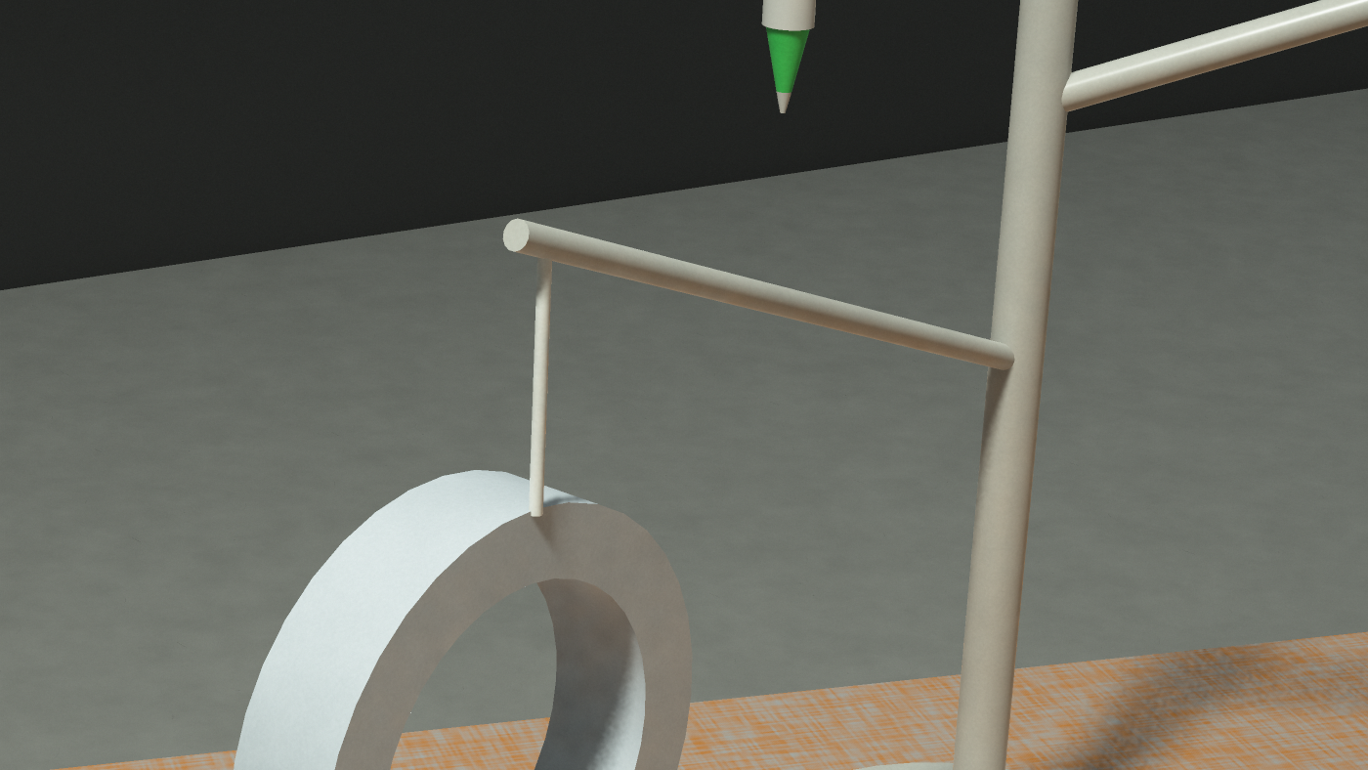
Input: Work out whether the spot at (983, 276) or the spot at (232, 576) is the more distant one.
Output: spot at (983, 276)
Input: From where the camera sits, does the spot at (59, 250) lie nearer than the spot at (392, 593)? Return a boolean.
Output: false
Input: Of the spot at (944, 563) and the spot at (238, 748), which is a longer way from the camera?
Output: spot at (944, 563)
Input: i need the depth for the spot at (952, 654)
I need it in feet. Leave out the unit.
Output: 9.1
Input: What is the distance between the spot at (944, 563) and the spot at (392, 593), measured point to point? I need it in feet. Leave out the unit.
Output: 8.2
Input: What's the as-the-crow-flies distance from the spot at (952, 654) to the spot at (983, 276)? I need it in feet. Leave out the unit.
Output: 4.2
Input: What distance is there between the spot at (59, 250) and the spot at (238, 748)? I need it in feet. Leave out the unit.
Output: 10.8
